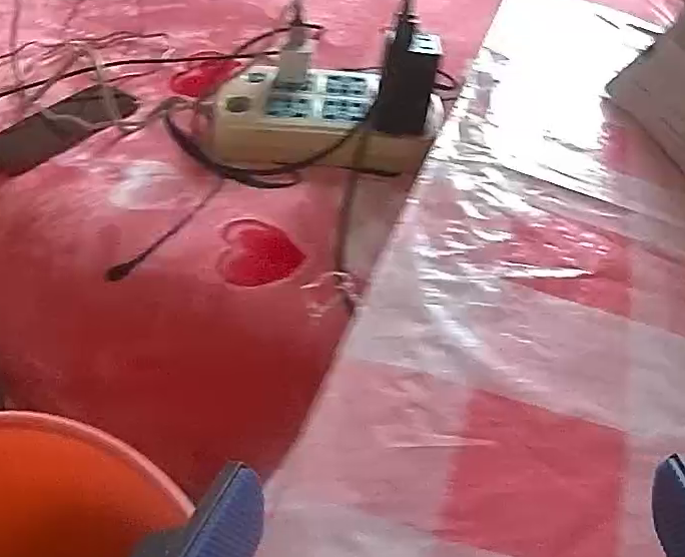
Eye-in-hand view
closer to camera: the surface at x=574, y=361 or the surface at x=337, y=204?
The surface at x=574, y=361.
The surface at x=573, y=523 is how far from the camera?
16.5 cm.
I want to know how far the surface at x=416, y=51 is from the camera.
38.4 cm.
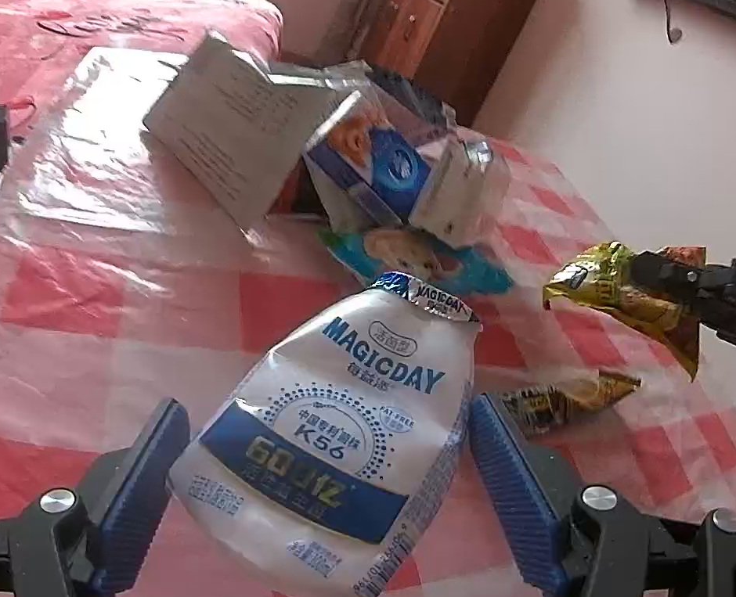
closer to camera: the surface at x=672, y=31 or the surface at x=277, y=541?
The surface at x=277, y=541.
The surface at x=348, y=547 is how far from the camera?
8.5 cm.
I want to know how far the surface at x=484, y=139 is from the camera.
60.1 cm.
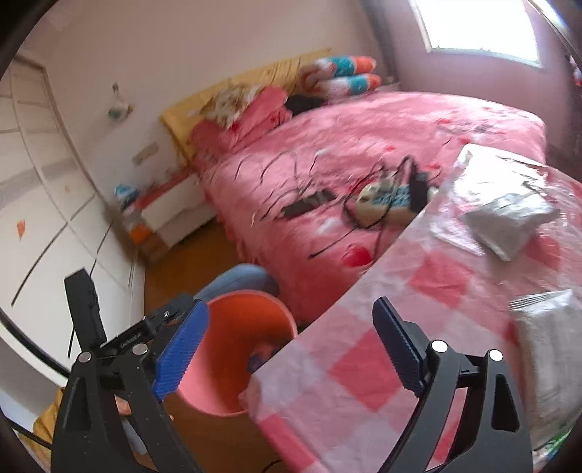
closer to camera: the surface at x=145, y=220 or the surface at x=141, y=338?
The surface at x=141, y=338.
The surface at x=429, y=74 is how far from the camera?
167.2 cm.
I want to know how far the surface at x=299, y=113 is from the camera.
161.0 cm.
